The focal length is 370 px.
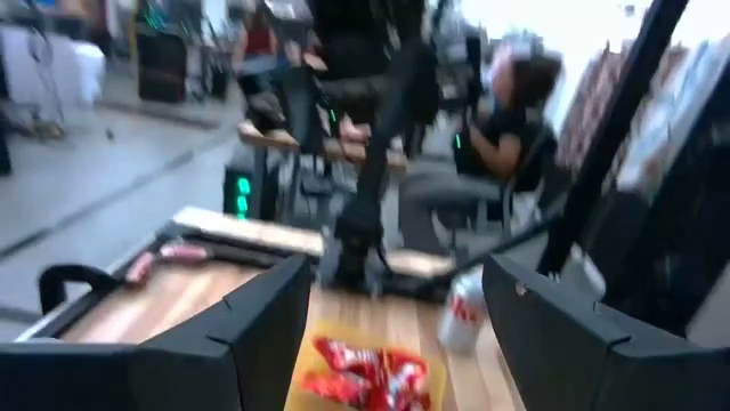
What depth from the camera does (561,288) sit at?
0.267 ft

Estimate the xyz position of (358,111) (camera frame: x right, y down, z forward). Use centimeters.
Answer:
(-0.7, -7.9, 30.0)

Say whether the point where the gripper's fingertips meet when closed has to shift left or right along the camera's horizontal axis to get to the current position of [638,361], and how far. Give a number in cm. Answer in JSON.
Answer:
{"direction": "right", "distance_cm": 3.0}

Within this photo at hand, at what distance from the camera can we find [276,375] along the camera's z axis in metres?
0.078

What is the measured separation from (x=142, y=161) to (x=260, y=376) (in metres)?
3.850

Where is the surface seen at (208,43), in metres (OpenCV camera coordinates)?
(-2.223, -2.298, 5.124)

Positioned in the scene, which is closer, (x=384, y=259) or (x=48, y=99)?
(x=384, y=259)

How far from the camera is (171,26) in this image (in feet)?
15.848

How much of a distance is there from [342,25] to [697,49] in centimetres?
289.9

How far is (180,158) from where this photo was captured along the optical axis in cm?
361.1

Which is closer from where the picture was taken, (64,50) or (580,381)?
(580,381)

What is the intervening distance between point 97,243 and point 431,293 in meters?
2.195

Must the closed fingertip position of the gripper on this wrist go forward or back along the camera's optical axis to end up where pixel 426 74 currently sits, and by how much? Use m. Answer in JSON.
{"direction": "forward", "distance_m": 0.156}

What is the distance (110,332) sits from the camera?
50.8 cm

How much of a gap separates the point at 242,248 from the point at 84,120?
445.2cm

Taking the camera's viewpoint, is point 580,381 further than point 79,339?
No

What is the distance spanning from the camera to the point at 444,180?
2204 millimetres

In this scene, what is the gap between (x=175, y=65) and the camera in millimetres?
5006

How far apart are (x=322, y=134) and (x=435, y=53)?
0.101 meters

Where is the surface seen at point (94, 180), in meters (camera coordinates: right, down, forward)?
(-2.105, -0.213, 2.819)

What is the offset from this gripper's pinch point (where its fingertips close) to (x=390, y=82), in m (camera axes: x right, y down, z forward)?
(0.007, -0.110, 0.157)

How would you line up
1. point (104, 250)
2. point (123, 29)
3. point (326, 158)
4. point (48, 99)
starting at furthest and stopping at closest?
point (123, 29), point (48, 99), point (104, 250), point (326, 158)

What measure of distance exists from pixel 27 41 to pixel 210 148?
6.308 ft

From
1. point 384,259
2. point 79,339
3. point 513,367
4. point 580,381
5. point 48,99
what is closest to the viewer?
point 580,381

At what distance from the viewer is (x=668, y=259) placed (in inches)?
82.55

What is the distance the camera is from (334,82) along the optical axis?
0.936ft

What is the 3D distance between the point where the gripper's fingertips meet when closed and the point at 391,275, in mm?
645
